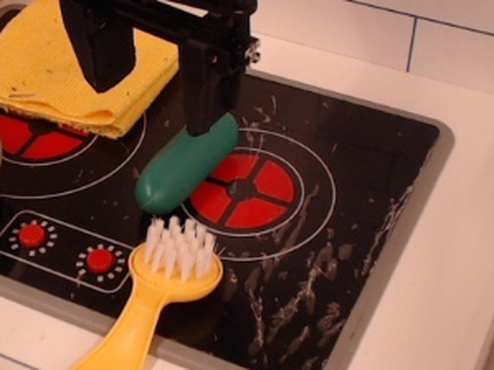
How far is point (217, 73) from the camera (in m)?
0.392
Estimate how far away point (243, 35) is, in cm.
38.1
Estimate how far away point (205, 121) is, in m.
0.409
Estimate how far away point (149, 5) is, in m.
0.407
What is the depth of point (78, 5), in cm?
41.3
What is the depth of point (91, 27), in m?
0.423
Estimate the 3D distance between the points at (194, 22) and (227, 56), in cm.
2.2
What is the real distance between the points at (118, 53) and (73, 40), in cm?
2.3
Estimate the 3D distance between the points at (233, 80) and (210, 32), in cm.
3.7
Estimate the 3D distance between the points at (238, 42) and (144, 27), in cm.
4.8
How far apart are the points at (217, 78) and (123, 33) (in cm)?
6.9
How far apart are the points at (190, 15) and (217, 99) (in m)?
0.038
